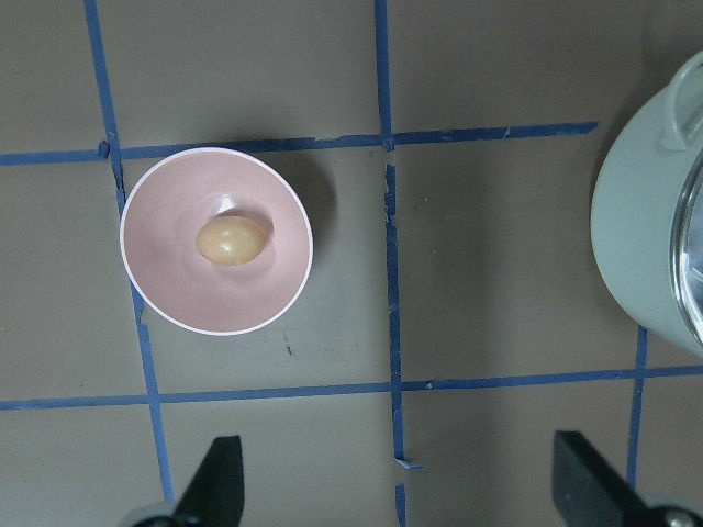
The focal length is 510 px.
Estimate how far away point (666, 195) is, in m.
0.35
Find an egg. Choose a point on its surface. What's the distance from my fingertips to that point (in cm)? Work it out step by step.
Where the fingertips would meet: at (393, 447), depth ≈ 16.0 cm
Egg: at (231, 240), depth ≈ 42.3 cm
Ahead = object depth - fingertip depth = 42.3 - 16.0 = 26.3 cm
Right of the fingertips ≈ -11.6 cm
Down from the fingertips ≈ -7.6 cm
Total distance = √(ahead² + right² + down²) = √(26.3² + (-11.6)² + (-7.6)²) = 29.7 cm
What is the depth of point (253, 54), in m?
0.42
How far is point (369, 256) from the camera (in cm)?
46.8
